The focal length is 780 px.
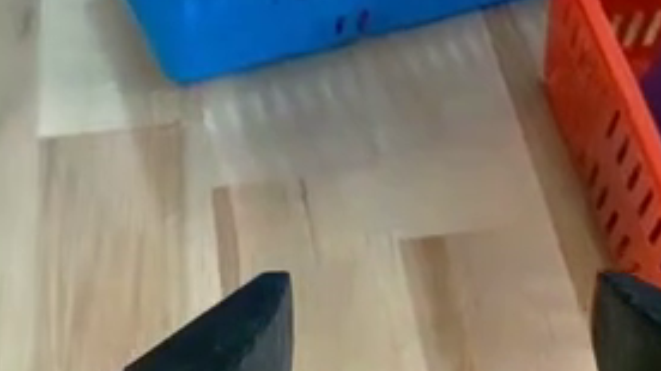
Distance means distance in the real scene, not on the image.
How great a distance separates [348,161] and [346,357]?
0.056 m

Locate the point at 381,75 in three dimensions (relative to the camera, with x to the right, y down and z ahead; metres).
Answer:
(0.016, -0.033, 0.232)

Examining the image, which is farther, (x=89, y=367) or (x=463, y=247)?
(x=463, y=247)

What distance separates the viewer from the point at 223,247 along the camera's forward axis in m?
0.202

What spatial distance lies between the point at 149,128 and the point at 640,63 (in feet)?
0.490

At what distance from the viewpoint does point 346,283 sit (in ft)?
0.652

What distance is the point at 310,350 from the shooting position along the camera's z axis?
0.190 metres

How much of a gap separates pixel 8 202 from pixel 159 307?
0.162ft

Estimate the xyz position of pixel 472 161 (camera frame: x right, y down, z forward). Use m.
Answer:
(0.041, -0.007, 0.219)

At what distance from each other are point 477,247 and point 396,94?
53mm

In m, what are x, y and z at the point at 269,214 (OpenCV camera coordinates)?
(-0.016, 0.007, 0.207)

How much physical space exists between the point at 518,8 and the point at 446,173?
0.069m

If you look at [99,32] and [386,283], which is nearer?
[386,283]

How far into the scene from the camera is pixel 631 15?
222 mm

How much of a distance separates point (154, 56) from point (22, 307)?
81 mm

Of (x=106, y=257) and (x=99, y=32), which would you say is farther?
(x=99, y=32)

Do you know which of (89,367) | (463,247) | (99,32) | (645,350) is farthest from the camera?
(99,32)

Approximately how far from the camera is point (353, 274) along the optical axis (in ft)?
0.656

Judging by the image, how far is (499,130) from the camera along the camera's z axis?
225 millimetres

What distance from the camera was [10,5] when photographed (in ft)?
0.773

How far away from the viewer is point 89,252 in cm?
19.9

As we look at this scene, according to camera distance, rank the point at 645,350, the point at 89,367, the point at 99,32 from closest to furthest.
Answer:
the point at 645,350 < the point at 89,367 < the point at 99,32

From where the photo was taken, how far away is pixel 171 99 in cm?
22.3
